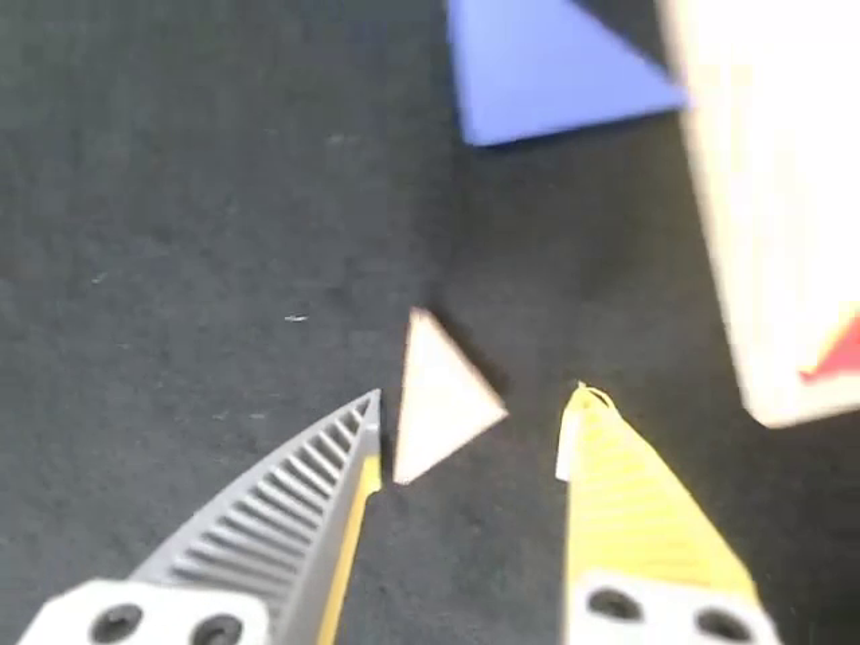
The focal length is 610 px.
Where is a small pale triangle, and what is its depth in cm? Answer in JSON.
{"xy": [437, 407], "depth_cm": 16.1}
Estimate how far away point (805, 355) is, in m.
0.14
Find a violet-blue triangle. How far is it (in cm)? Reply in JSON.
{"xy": [544, 69], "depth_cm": 13.1}
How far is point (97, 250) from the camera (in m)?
0.16
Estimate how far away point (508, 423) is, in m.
0.16
